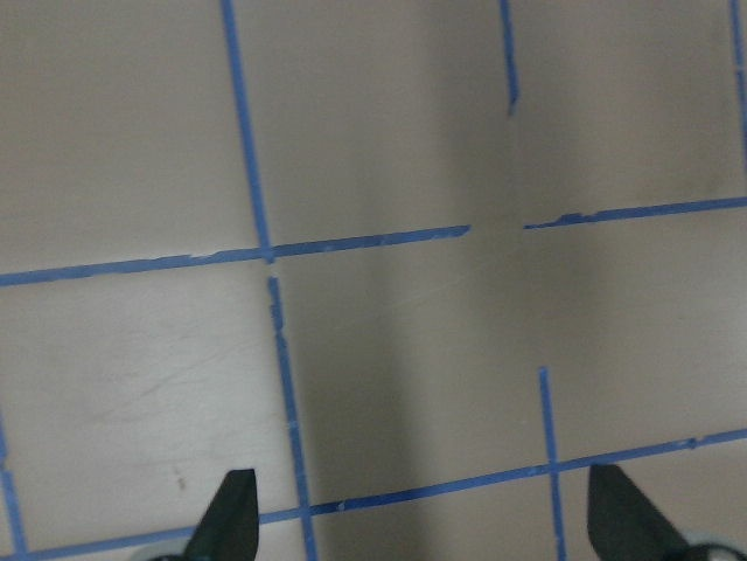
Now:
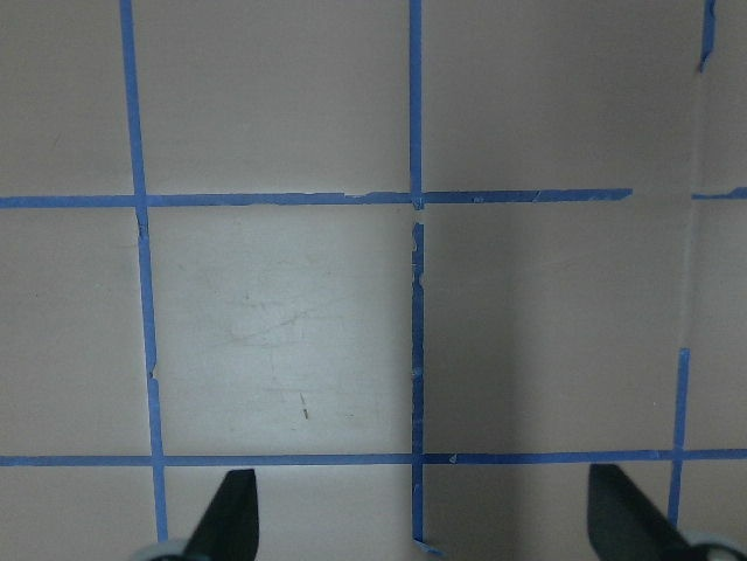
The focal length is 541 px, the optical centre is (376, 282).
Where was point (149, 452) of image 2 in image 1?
[13, 551]
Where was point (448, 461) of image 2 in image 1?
[337, 509]
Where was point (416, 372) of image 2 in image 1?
[291, 425]
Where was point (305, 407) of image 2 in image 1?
[179, 477]
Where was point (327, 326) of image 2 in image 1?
[191, 391]
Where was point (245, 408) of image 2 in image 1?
[113, 488]
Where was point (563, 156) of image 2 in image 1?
[403, 198]
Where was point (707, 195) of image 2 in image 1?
[541, 222]
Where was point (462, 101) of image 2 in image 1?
[300, 155]
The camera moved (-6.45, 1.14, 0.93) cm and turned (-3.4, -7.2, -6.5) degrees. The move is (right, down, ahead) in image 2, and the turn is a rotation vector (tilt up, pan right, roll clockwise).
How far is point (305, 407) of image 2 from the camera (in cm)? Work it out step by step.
Same point in image 1: (179, 477)
Lens distortion: small
Corrected for the turn = (179, 477) rotated by (3.4, 7.2, 6.5) degrees = (238, 416)
Disparity in x = 238 − 305 = -67 px
Pixels from centre = 238 − 376 = -138 px
Depth = (focal length × move right − pixels from centre × move ahead) / disparity = (541 × (-6.45) − (-138) × 0.93) / (-67) = (-3489.45 − (-128.34)) / (-67) = -3361.11 / (-67) = 50.2 cm
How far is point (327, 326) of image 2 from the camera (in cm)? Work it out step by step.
Same point in image 1: (191, 391)
Lens distortion: small
Corrected for the turn = (191, 391) rotated by (3.4, 7.2, 6.5) degrees = (257, 338)
Disparity in x = 257 − 327 = -70 px
Pixels from centre = 257 − 376 = -119 px
Depth = (focal length × move right − pixels from centre × move ahead) / disparity = (541 × (-6.45) − (-119) × 0.93) / (-70) = (-3489.45 − (-110.67)) / (-70) = -3378.78 / (-70) = 48.3 cm
